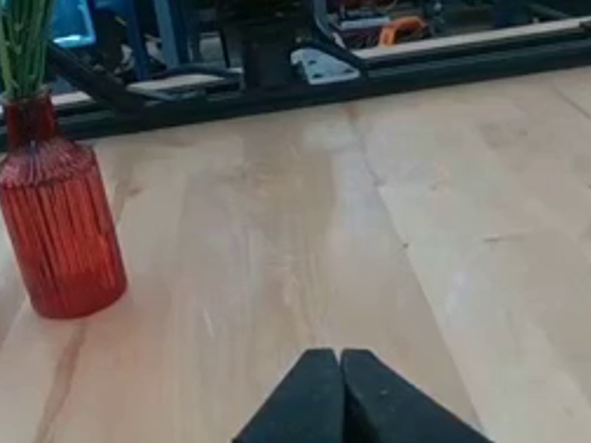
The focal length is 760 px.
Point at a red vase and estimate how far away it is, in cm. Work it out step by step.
Pixel: (48, 181)
Endpoints: (24, 98), (84, 315)
Size in pixels = sqrt((84 - 24)**2 + (315 - 98)**2) = 225 px
Actual size ~ 12.6 cm
Distance from the camera = focal length * actual size / size in pixels = 760 * 12.6 / 225 = 42.6 cm
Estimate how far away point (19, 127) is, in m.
0.405
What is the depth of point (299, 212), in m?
0.522
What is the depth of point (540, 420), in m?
0.314
